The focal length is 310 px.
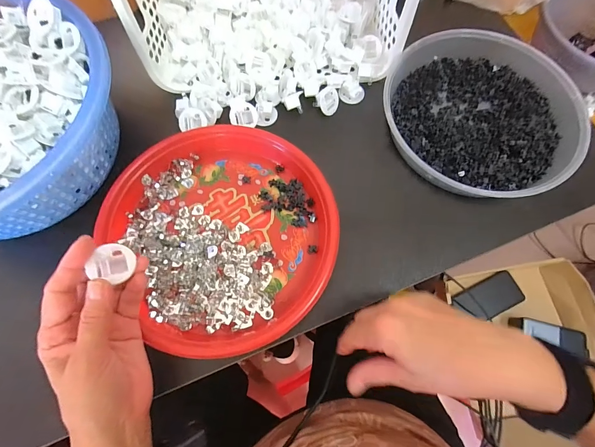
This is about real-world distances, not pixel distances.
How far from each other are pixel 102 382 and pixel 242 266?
0.486 feet

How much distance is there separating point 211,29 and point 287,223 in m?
0.264

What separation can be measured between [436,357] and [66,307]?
0.278 metres

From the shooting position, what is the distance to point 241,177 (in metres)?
0.361

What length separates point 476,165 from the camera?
354mm

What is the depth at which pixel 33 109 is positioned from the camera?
0.279m

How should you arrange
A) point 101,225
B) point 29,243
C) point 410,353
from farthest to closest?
1. point 29,243
2. point 101,225
3. point 410,353

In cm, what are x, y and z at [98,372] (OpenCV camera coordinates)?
(-14.0, 10.5, 21.8)

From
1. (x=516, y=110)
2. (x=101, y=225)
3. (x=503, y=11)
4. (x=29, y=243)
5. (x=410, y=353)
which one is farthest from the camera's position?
(x=503, y=11)

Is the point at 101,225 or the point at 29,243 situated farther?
the point at 29,243

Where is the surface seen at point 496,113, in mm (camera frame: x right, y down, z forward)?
(253, -140, 393)

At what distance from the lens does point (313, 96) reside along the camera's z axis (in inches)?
15.51

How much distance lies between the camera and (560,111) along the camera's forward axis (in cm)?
37.7

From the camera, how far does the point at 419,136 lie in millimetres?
370

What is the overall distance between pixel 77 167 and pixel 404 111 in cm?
36.7

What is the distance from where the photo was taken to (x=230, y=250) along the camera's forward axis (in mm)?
331

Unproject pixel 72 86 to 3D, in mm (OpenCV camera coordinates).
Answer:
(-215, -130, 294)

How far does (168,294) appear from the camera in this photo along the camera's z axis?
316mm

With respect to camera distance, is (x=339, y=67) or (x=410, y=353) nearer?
(x=410, y=353)

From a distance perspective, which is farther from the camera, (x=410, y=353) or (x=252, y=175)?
(x=252, y=175)

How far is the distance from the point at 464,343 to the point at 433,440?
209mm

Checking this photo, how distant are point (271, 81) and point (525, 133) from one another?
12.56 inches

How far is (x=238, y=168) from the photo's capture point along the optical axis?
366mm
